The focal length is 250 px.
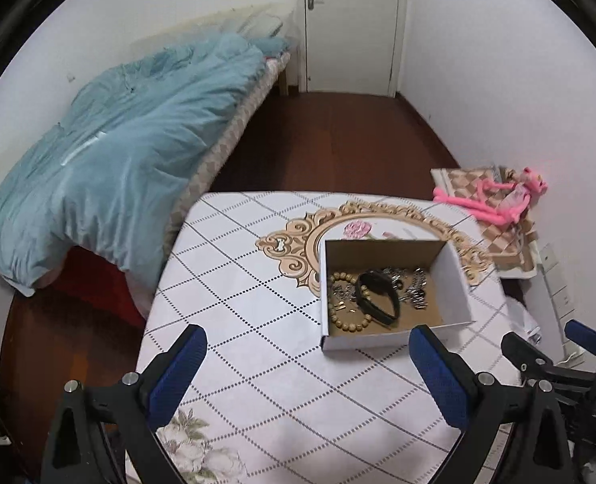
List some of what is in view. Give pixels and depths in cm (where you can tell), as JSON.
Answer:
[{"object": "pink plush toy", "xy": [501, 199], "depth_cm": 71.3}, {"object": "teal quilt", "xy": [116, 150], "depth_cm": 32.3}, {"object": "open cardboard box", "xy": [451, 279], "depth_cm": 27.6}, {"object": "black band", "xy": [378, 301]}, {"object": "patterned table", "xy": [264, 375], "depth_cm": 26.2}, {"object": "wooden bead bracelet", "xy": [346, 325]}]

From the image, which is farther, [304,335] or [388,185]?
[388,185]

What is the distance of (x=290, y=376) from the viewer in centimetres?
26.1

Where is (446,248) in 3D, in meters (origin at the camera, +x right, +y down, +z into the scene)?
(0.200, 0.007, 0.290)

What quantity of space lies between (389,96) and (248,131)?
58.50 inches

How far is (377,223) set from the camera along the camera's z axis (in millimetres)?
401

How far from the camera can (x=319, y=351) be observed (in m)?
0.279

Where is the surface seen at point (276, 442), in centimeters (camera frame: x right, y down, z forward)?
(-2.7, 22.6, 21.0)

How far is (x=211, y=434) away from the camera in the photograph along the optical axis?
0.213 metres

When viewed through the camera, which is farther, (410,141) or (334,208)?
(410,141)

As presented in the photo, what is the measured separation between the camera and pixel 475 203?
71.6 cm

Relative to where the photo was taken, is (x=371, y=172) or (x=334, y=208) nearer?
(x=334, y=208)

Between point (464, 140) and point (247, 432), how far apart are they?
1.512m

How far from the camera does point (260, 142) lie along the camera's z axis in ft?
4.726

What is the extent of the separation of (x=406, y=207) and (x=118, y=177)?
19.92 inches

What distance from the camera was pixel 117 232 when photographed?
30.1cm

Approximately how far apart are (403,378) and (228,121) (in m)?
0.724

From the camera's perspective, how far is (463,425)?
0.051 metres
